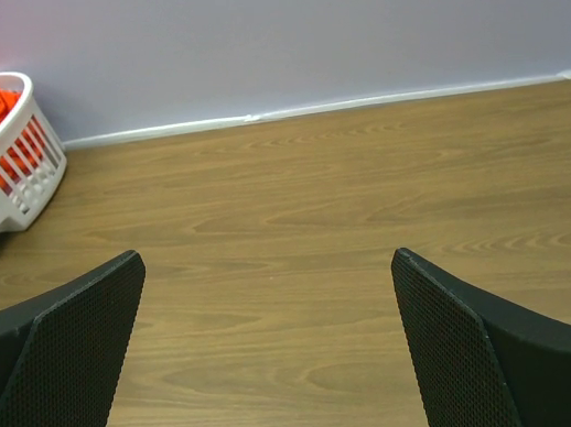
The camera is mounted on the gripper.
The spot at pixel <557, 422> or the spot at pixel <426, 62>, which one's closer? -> The spot at pixel <557, 422>, it seems.
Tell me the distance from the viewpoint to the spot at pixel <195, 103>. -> Maybe 786 millimeters.
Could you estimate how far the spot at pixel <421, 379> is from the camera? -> That's 123 millimeters.
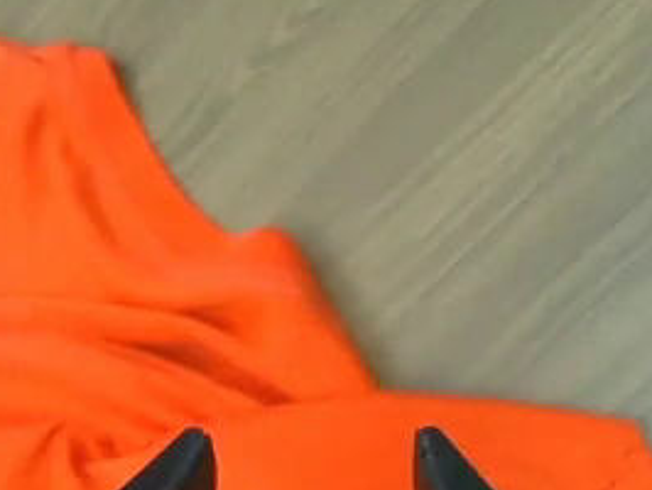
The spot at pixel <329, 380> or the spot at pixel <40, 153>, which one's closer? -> The spot at pixel <329, 380>, it seems.
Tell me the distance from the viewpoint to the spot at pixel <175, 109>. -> Maybe 405 millimeters.
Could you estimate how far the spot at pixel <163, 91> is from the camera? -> That's 411 millimeters.
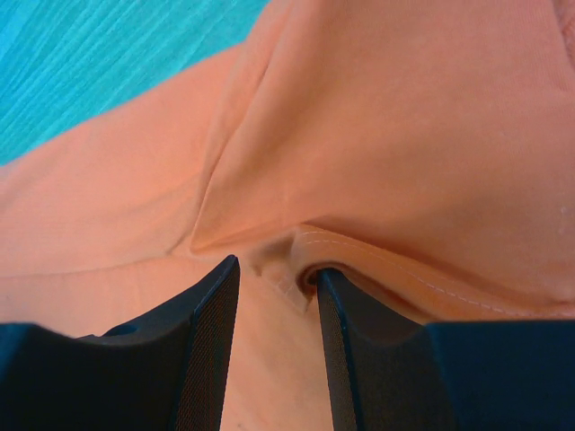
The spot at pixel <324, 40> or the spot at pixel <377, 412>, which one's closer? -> The spot at pixel <377, 412>, it seems.
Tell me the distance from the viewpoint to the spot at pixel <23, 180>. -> Maybe 294 millimeters.
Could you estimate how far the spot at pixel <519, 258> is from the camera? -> That's 123 millimeters.
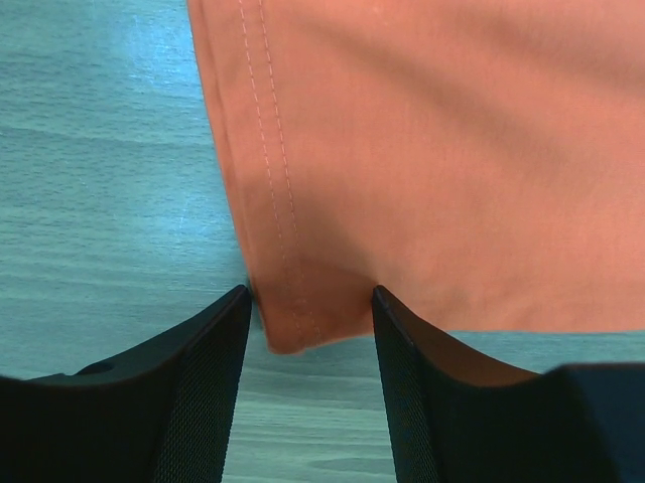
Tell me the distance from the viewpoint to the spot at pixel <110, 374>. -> Maybe 70 millimeters.
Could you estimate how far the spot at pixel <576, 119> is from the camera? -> That's 127 millimeters.
